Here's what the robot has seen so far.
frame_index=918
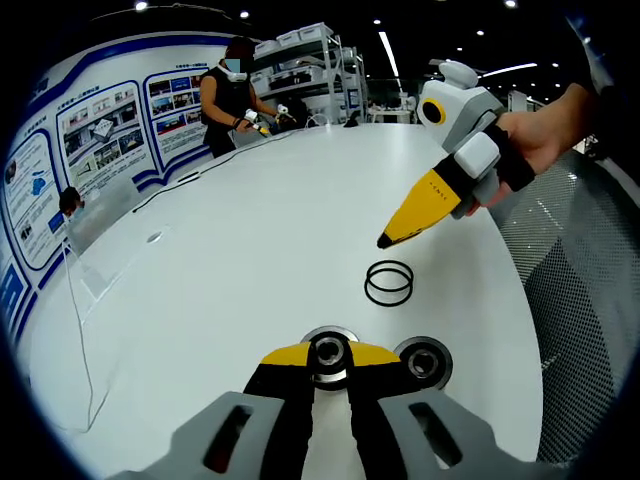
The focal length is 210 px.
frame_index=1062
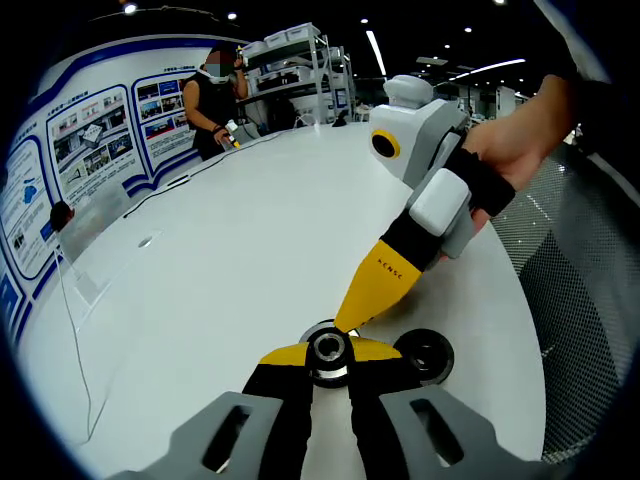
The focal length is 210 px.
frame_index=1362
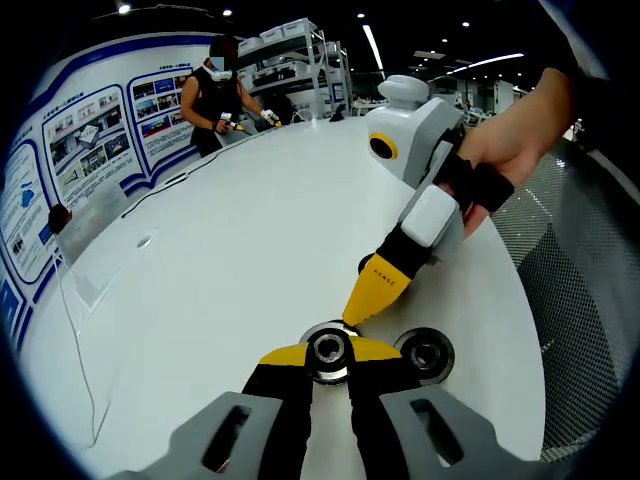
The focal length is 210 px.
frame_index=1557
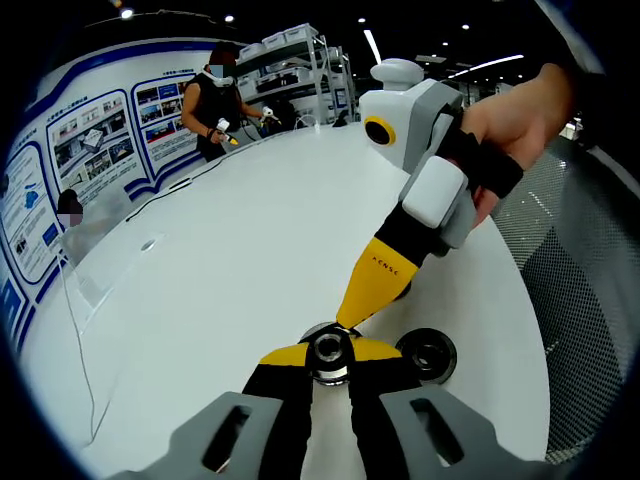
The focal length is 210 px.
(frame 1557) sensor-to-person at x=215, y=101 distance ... 1049mm.
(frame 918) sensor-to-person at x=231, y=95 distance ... 1043mm.
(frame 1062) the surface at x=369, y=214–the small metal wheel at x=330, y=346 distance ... 197mm.
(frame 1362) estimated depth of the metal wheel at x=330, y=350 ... 125mm.
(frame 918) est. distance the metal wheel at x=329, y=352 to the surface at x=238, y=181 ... 525mm.
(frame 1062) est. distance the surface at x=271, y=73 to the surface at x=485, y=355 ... 2805mm.
